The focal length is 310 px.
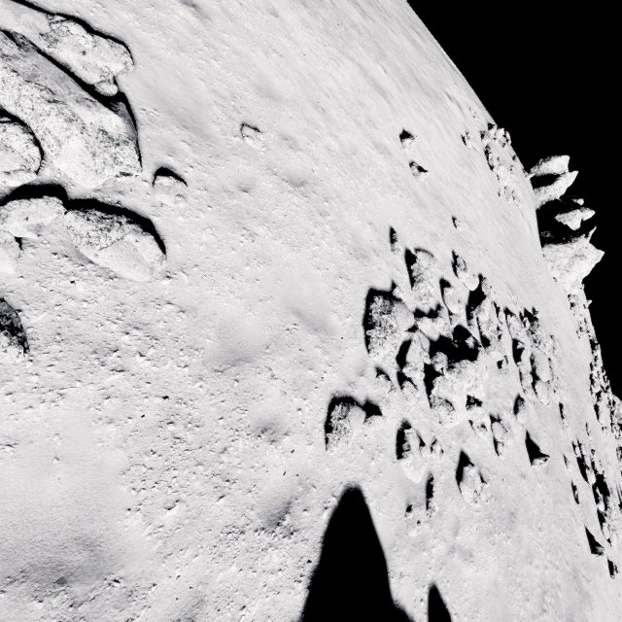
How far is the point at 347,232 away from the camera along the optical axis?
740cm

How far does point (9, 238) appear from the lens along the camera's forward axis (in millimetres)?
3242

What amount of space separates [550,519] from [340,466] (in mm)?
9872

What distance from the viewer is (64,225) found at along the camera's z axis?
3.64 m

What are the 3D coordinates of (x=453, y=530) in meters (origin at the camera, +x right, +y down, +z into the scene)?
(3.05, 4.70, 6.67)

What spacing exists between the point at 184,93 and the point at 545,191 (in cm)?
2732

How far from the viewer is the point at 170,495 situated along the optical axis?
352 cm

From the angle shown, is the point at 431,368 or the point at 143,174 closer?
the point at 143,174

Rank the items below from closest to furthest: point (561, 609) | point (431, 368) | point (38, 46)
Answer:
point (38, 46) < point (431, 368) < point (561, 609)

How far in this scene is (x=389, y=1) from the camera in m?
14.4

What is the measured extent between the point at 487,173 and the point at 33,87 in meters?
18.8

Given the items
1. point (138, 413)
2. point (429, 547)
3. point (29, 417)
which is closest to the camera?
point (29, 417)

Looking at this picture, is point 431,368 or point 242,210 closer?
point 242,210

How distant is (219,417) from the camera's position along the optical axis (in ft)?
13.6

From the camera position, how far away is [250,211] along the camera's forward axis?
5.66 m

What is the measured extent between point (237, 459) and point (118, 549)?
1.46 meters

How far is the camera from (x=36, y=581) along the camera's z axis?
269 centimetres

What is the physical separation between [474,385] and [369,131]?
8063 mm

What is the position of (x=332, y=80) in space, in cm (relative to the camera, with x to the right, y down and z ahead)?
(64, -676, 911)

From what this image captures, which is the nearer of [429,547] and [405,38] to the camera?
[429,547]

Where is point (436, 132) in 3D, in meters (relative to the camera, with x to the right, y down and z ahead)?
(5.42, -7.68, 13.40)

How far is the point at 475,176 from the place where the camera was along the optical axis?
15125 mm

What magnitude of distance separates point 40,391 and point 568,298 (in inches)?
1164
